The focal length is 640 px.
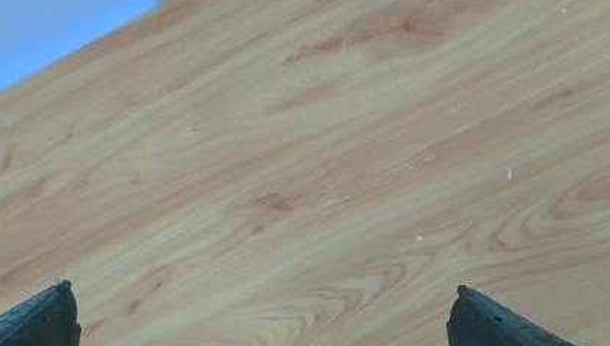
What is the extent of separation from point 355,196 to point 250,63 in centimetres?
15.1

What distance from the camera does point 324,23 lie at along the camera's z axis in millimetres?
491

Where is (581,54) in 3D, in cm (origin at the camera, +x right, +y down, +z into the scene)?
(16.9, -7.2, 41.0)

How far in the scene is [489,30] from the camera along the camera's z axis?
17.38 inches

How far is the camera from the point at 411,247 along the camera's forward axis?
375mm

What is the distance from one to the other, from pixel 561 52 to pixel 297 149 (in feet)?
0.58

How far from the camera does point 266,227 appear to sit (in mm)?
411

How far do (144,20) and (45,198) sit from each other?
0.588ft

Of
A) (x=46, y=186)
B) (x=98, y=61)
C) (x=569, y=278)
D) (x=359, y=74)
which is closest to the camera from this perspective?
(x=569, y=278)

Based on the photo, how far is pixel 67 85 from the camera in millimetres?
545

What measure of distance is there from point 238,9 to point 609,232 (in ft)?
1.07

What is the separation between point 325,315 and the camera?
367 mm

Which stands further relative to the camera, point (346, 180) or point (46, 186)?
point (46, 186)

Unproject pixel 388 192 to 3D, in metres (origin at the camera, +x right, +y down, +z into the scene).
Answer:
(0.050, 0.012, 0.399)

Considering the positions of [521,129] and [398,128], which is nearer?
[521,129]

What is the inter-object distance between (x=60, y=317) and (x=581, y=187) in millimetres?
312

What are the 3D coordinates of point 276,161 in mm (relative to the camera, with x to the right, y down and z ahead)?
(-20, -7, 437)

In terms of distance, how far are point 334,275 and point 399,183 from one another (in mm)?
70

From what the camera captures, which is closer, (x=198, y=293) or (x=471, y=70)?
(x=198, y=293)

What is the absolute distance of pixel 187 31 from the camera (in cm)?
53.3

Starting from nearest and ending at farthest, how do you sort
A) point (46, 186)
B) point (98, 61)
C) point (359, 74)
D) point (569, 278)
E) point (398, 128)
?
point (569, 278) → point (398, 128) → point (359, 74) → point (46, 186) → point (98, 61)

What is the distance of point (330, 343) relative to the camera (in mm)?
357

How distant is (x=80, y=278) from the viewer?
43.3 cm
